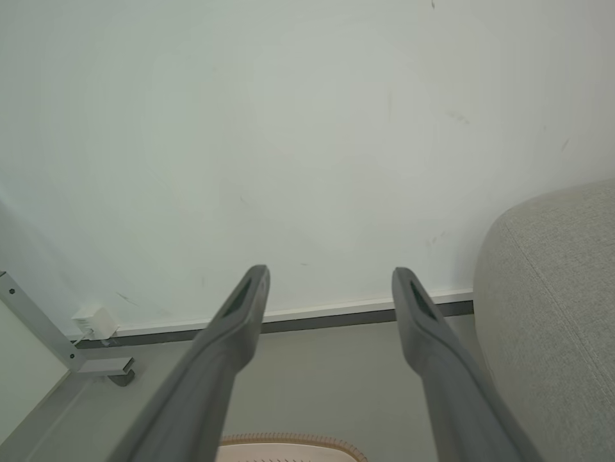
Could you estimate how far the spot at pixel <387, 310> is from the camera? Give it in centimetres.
71.6 centimetres
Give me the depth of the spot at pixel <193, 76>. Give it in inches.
22.2 inches
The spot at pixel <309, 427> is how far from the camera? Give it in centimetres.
56.2 centimetres
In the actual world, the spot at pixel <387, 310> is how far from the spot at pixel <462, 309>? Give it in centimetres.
17.0 centimetres
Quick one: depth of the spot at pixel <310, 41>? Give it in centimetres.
49.8 centimetres
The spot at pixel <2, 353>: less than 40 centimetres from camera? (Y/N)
N
